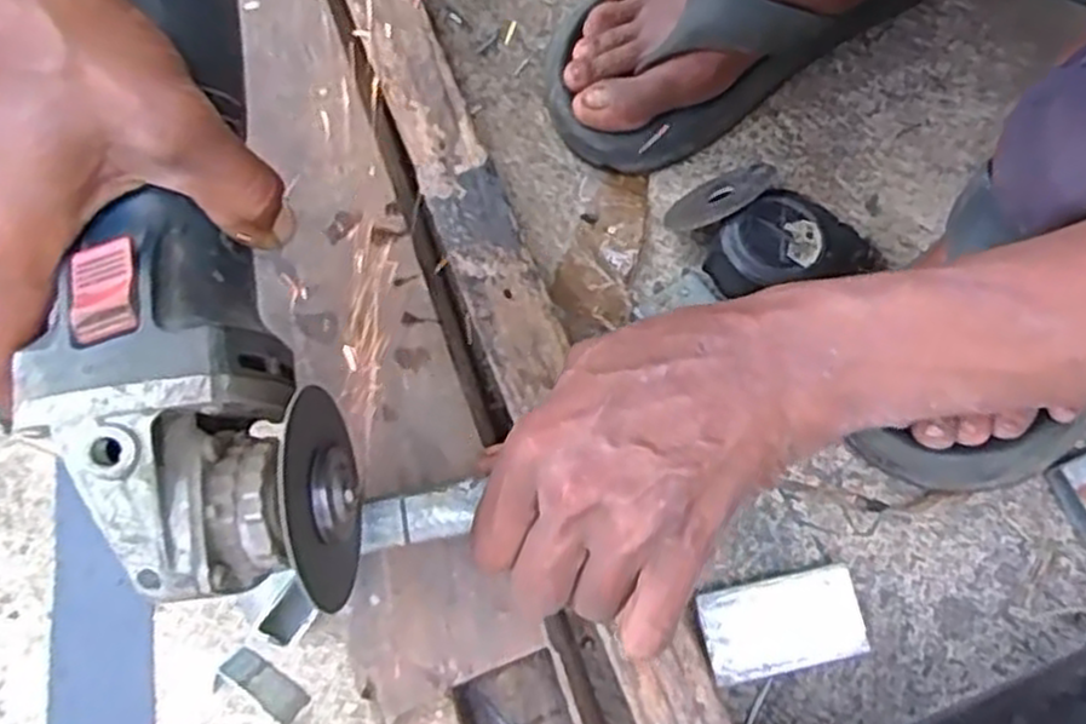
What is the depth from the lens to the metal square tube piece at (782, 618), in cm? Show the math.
Edge pixels: (703, 643), (861, 606)
True size parallel to the image plane ≈ 7.0 cm
Apparent size = √((861 - 703)² + (643 - 606)²) = 162 px
Focal length ≈ 900 px
Distance = focal length · true size / apparent size = 900 · 7.0 / 162 = 38.9 cm
